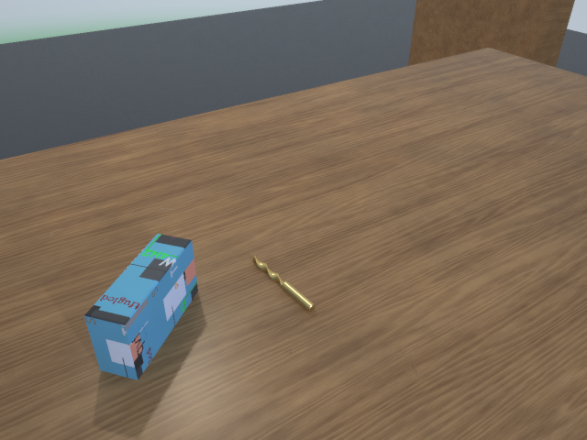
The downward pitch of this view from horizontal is 34°.
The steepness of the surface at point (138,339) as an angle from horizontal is 90°.
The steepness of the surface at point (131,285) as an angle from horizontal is 0°.
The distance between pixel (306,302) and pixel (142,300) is 10 centimetres.
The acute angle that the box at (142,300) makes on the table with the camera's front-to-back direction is 16°.
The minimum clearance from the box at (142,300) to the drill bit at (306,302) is 4 centimetres.
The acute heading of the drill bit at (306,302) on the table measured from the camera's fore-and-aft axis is 39°.
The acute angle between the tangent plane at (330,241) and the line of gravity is 90°.
